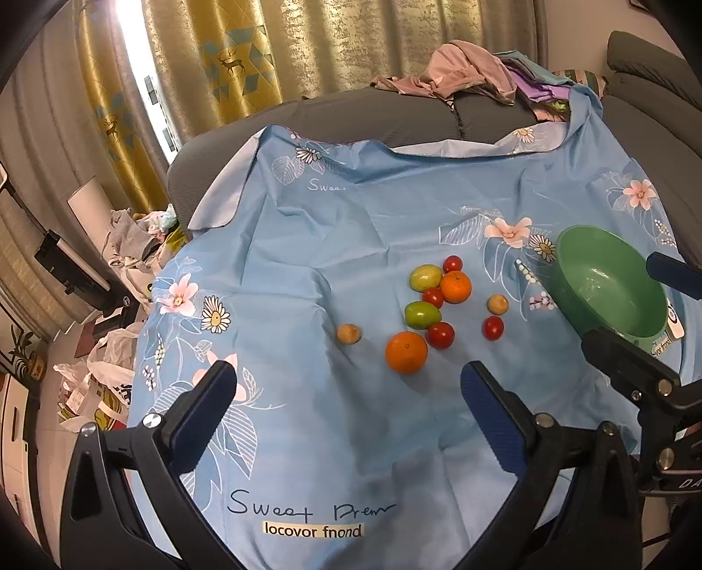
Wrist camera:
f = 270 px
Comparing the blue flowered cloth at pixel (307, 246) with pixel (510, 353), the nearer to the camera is pixel (510, 353).
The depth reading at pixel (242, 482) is 8.3 inches.
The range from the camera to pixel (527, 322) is 11.3 inches.
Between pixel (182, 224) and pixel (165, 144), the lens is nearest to pixel (182, 224).
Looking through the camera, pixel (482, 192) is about 19.1 inches away.
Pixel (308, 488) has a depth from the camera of 8.1 inches.
